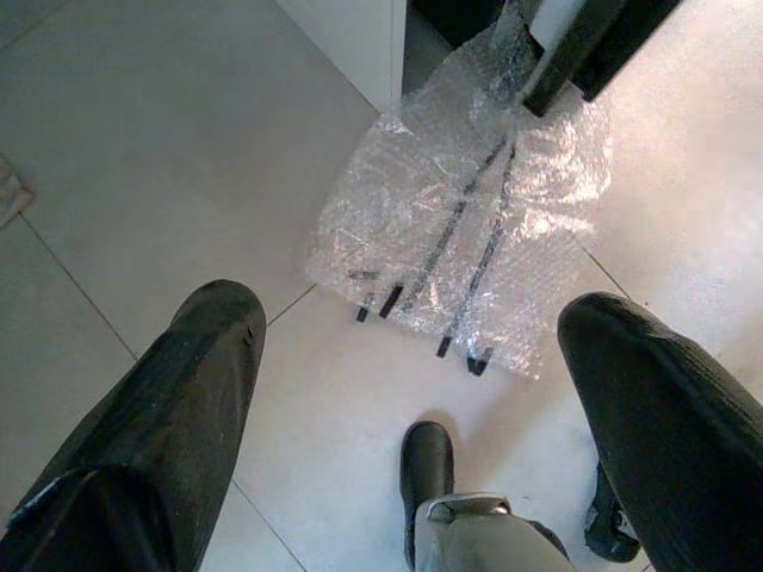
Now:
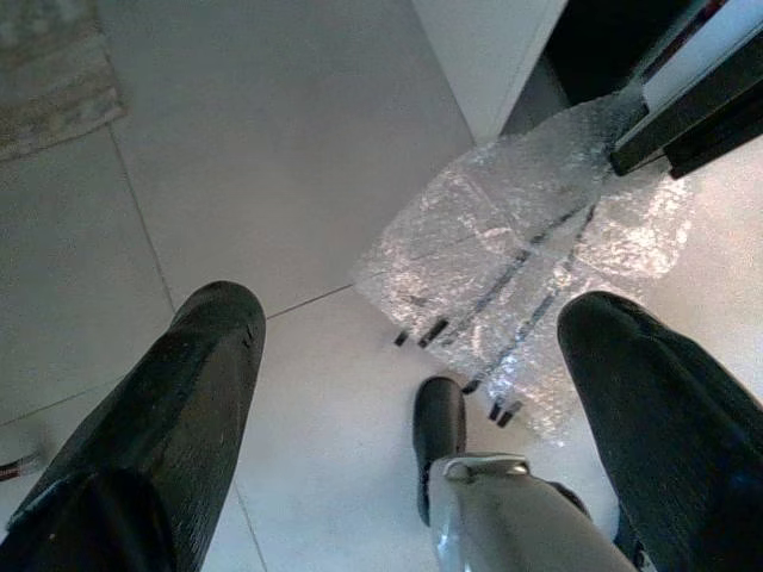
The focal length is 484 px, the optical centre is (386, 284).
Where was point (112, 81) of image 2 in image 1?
[9, 170]
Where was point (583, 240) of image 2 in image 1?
[512, 176]
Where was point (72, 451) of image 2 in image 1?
on the gripper
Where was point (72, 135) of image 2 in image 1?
out of view
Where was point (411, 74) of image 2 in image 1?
[302, 72]
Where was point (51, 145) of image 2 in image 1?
out of view
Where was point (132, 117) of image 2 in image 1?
[42, 200]
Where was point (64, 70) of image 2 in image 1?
out of view
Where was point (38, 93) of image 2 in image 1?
out of view
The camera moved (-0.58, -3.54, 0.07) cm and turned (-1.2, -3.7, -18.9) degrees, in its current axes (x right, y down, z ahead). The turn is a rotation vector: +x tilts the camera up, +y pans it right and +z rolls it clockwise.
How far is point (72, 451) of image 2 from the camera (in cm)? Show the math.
Same point in image 1: it moves with the camera, so can't triangulate
Depth: about 5.8 cm
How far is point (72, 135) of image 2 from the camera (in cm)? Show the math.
Same point in image 1: out of view, so can't triangulate
Depth: about 75.3 cm
